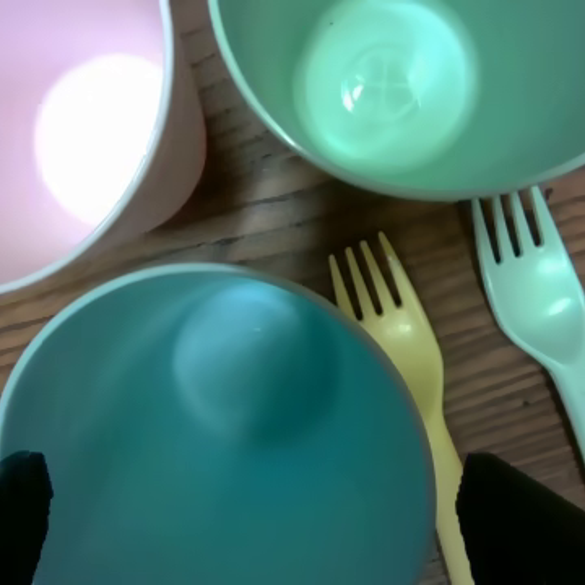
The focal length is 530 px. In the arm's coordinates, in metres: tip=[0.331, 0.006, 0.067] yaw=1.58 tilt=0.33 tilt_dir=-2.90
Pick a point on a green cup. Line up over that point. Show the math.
Green cup: pixel (463, 82)
Spot straight below the gripper: (263, 379)
Error right in the image ≈ 0.058 m
Error up in the image ≈ 0.089 m
Image right, in the arm's axes = (cos(yaw), sin(yaw)) = (cos(1.58), sin(1.58)) = (-0.009, 1.000)
Image up, in the arm's axes = (-sin(yaw), cos(yaw)) = (-1.000, -0.009)
Move = error right · image right + error up · image up = 0.058 · (-0.009, 1.000) + 0.089 · (-1.000, -0.009) = (-0.090, 0.057) m
New position = tip + move = (0.331, 0.006) + (-0.090, 0.057) = (0.241, 0.063) m
Length of the move = √((-0.090)² + 0.057²) = 0.107 m
Lined up already (within 0.02 m)? 0.107 ≥ 0.02, so no
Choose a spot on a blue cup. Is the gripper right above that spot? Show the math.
Blue cup: pixel (216, 431)
Spot straight below the gripper: (263, 379)
Error right in the image ≈ -0.014 m
Error up in the image ≈ -0.016 m
Image right, in the arm's axes = (cos(yaw), sin(yaw)) = (cos(1.58), sin(1.58)) = (-0.009, 1.000)
Image up, in the arm's axes = (-sin(yaw), cos(yaw)) = (-1.000, -0.009)
Move = error right · image right + error up · image up = -0.014 · (-0.009, 1.000) + (-0.016) · (-1.000, -0.009) = (0.016, -0.014) m
New position = tip + move = (0.331, 0.006) + (0.016, -0.014) = (0.347, -0.008) m
Length of the move = √(0.016² + (-0.014)²) = 0.021 m
Lined up (within 0.02 m)? 0.021 ≥ 0.02, so no
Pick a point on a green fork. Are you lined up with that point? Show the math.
Green fork: pixel (551, 351)
Spot straight below the gripper: (263, 379)
Error right in the image ≈ 0.084 m
Error up in the image ≈ 0.010 m
Image right, in the arm's axes = (cos(yaw), sin(yaw)) = (cos(1.58), sin(1.58)) = (-0.009, 1.000)
Image up, in the arm's axes = (-sin(yaw), cos(yaw)) = (-1.000, -0.009)
Move = error right · image right + error up · image up = 0.084 · (-0.009, 1.000) + 0.010 · (-1.000, -0.009) = (-0.011, 0.084) m
New position = tip + move = (0.331, 0.006) + (-0.011, 0.084) = (0.320, 0.090) m
Length of the move = √((-0.011)² + 0.084²) = 0.085 m
Lined up (within 0.02 m)? 0.085 ≥ 0.02, so no
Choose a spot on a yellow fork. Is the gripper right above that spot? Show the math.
Yellow fork: pixel (410, 338)
Spot straight below the gripper: (263, 379)
Error right in the image ≈ 0.044 m
Error up in the image ≈ 0.013 m
Image right, in the arm's axes = (cos(yaw), sin(yaw)) = (cos(1.58), sin(1.58)) = (-0.009, 1.000)
Image up, in the arm's axes = (-sin(yaw), cos(yaw)) = (-1.000, -0.009)
Move = error right · image right + error up · image up = 0.044 · (-0.009, 1.000) + 0.013 · (-1.000, -0.009) = (-0.013, 0.044) m
New position = tip + move = (0.331, 0.006) + (-0.013, 0.044) = (0.318, 0.050) m
Length of the move = √((-0.013)² + 0.044²) = 0.046 m
Lined up (within 0.02 m)? 0.046 ≥ 0.02, so no
